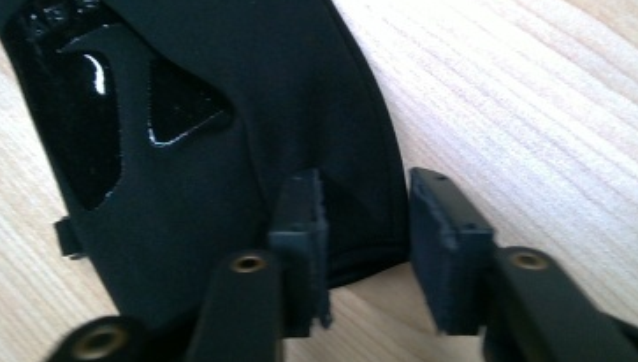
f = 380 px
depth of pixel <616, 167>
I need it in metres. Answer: 0.107 metres
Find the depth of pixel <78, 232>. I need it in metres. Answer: 0.099 metres
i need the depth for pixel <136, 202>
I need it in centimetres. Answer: 9.7 centimetres
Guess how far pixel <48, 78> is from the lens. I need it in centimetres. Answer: 9.9 centimetres
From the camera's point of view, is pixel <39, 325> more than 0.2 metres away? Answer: No
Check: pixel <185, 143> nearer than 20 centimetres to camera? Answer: Yes
